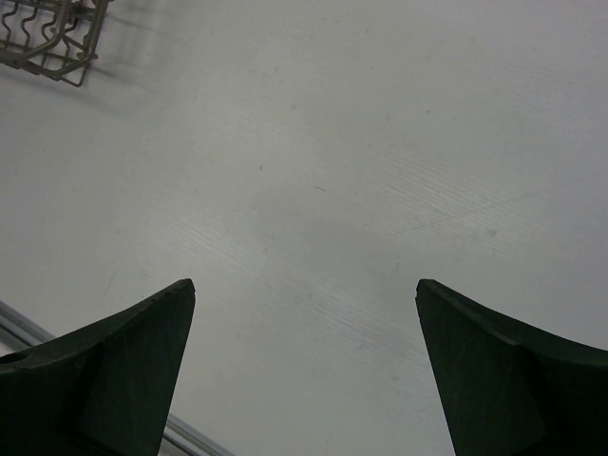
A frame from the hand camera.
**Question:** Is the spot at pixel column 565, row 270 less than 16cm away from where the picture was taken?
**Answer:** no

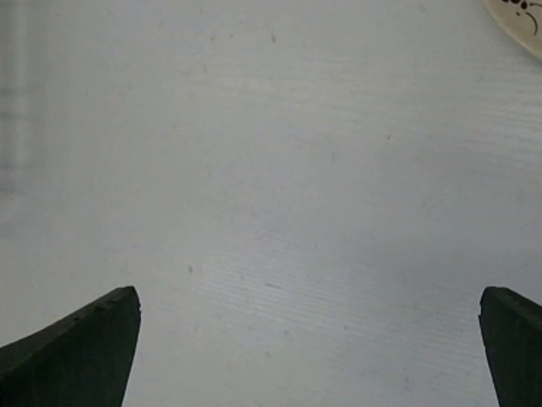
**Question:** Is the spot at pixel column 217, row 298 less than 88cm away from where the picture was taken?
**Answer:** yes

